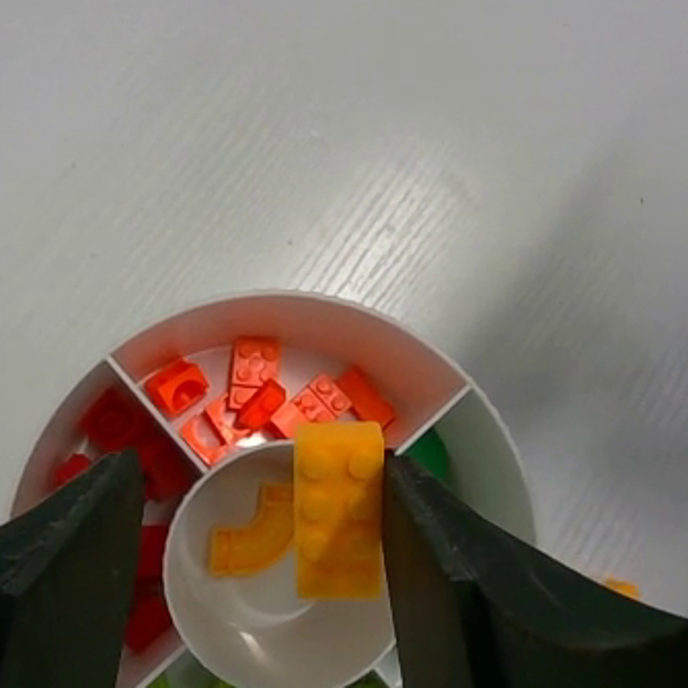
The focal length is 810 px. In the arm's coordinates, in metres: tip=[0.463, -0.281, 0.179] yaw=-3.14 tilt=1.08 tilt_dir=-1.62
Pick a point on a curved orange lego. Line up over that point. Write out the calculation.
Curved orange lego: pixel (241, 551)
Going straight down, the gripper lands at: (244, 491)
Offset right in the image ≈ -0.001 m
Offset up in the image ≈ -0.015 m
Image right, in the arm's axes = (cos(yaw), sin(yaw)) = (cos(-3.14), sin(-3.14)) = (-1.000, -0.002)
Image up, in the arm's axes = (-sin(yaw), cos(yaw)) = (0.002, -1.000)
Move = offset right · image right + offset up · image up = -0.001 · (-1.000, -0.002) + (-0.015) · (0.002, -1.000) = (0.001, 0.015) m
New position = tip + move = (0.463, -0.281) + (0.001, 0.015) = (0.464, -0.266) m
Distance to move = √(0.001² + 0.015²) = 0.015 m
Already lined up (within 0.02 m)? 0.015 < 0.02, so yes
